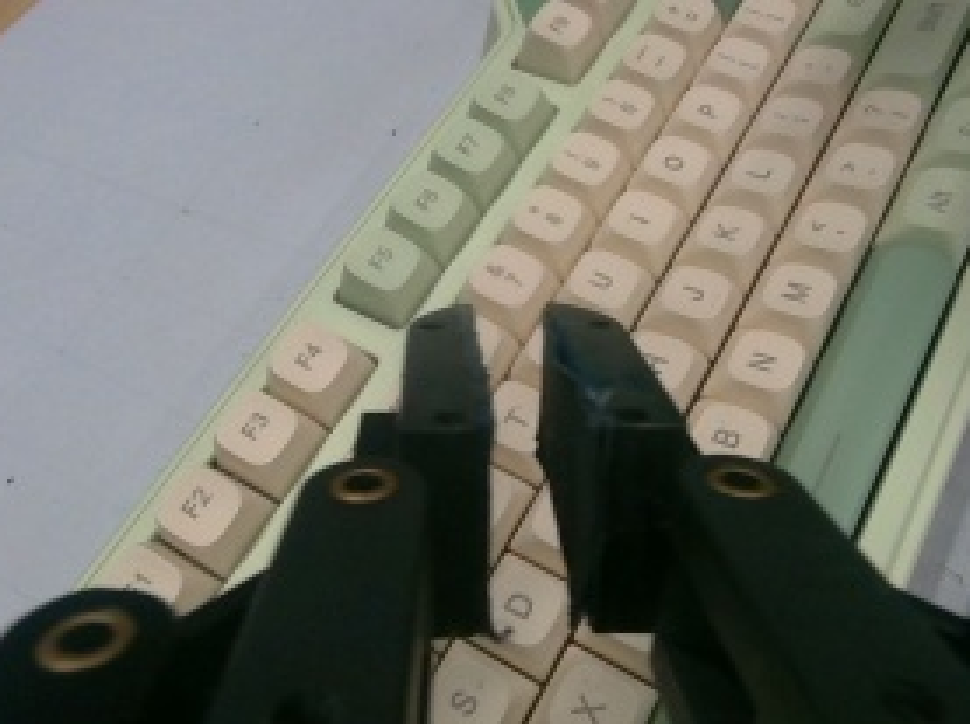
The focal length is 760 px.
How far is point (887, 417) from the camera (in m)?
0.14
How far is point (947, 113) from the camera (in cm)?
17.4
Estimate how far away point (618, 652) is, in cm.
13.2
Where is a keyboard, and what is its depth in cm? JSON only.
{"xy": [754, 173], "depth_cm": 17.4}
